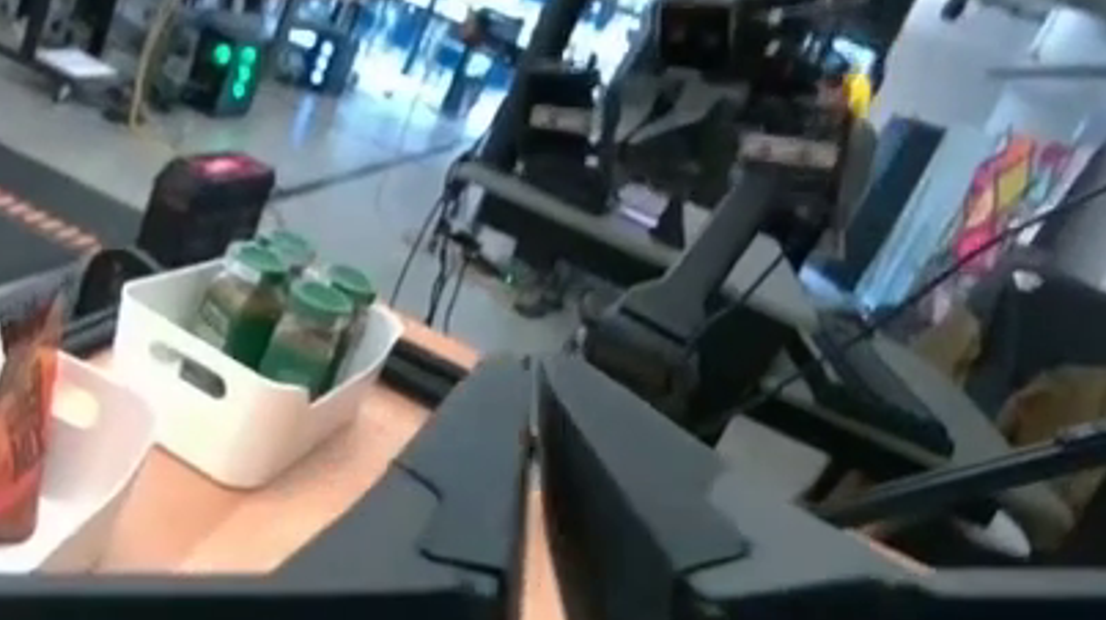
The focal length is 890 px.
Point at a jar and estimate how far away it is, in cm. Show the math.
Location: (240, 316)
Opposite edges: (212, 285), (278, 318)
Apparent span = √((278 − 212)² + (318 − 285)²) = 74 px
Actual span ≈ 5.1 cm
Distance = focal length × actual span / apparent span = 890 × 5.1 / 74 = 61.3 cm
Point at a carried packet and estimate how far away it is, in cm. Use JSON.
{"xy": [6, 459], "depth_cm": 40.9}
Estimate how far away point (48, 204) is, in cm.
294.5
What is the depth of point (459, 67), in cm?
505.4
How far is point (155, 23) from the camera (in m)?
4.573
